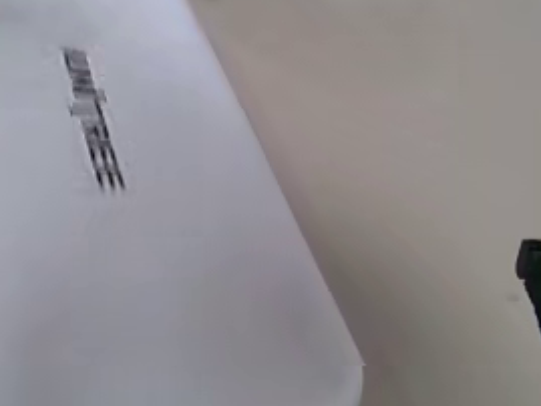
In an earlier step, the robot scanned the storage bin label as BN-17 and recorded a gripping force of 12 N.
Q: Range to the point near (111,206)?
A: 18.8 centimetres.
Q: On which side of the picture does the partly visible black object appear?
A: It appears at the right edge of the picture.
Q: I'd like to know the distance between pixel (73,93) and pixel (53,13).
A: Looks like 3.9 centimetres.
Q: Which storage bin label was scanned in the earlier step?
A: BN-17
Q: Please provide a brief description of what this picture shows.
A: The picture shows a blurry close view of a pale, smooth object with a rounded corner and dark markings, set against a beige background, with part of a black object at the right edge.
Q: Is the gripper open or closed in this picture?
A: This cannot be determined.
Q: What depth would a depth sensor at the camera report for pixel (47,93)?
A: About 21.1 centimetres from the camera.
